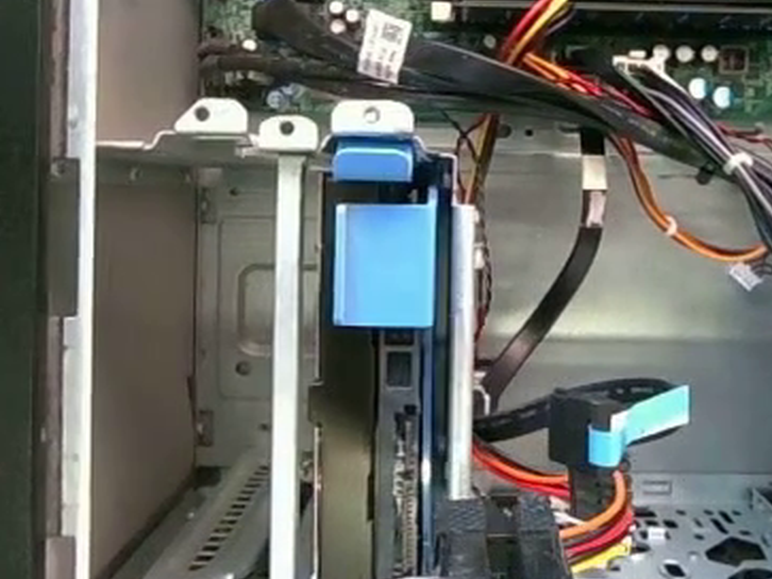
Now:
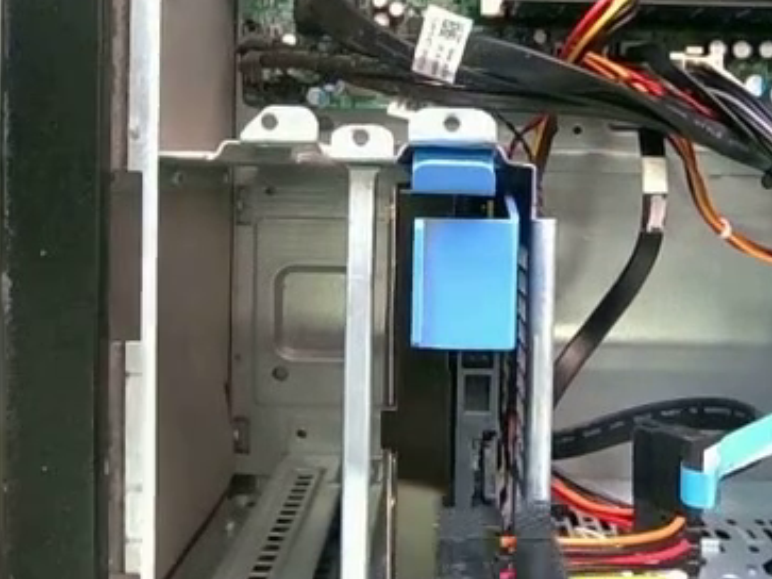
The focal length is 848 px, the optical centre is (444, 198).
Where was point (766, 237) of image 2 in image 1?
[714, 235]
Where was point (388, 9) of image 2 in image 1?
[344, 16]
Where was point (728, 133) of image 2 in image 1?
[662, 131]
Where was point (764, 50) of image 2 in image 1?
[706, 54]
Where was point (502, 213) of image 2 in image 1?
[423, 200]
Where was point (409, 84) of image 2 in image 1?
[356, 85]
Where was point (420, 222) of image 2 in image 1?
[341, 207]
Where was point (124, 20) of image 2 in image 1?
[63, 18]
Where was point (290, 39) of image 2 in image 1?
[250, 44]
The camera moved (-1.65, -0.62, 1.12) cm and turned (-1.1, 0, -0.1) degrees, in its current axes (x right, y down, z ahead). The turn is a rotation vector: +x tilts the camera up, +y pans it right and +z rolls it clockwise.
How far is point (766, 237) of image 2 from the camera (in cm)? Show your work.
Match in image 1: (714, 235)
Lens distortion: small
With the camera's turn undone = (714, 235) rotated by (1.1, 0, 0.1) degrees = (714, 219)
Parallax in x = 714 - 766 = -52 px
Pixels from centre = 714 - 444 = 270 px
Depth = (focal length × move right - pixels from centre × move ahead) / parallax = (848 × (-1.65) - 270 × 1.12) / (-52) = (-1399.2 - 302.4) / (-52) = -1701.6 / (-52) = 32.7 cm
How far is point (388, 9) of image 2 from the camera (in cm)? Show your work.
Match in image 1: (344, 16)
Lens distortion: small
With the camera's turn undone = (344, 16) rotated by (1.1, 0, 0.1) degrees = (344, -1)
Parallax in x = 344 - 388 = -44 px
Pixels from centre = 344 - 444 = -100 px
Depth = (focal length × move right - pixels from centre × move ahead) / parallax = (848 × (-1.65) - (-100) × 1.12) / (-44) = (-1399.2 - (-112)) / (-44) = -1287.2 / (-44) = 29.3 cm
